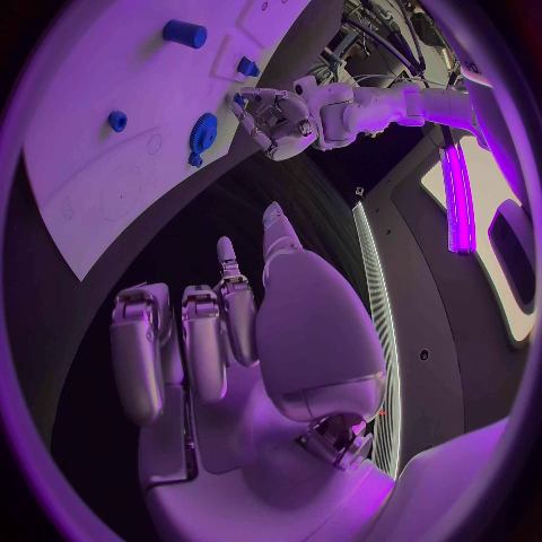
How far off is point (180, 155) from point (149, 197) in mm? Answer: 72
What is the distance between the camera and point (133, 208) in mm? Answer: 160
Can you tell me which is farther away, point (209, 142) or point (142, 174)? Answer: point (209, 142)
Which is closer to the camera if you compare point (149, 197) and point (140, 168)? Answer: point (140, 168)
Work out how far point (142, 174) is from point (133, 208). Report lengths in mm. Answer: 42
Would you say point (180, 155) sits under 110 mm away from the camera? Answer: No
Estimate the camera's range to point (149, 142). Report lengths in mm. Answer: 128
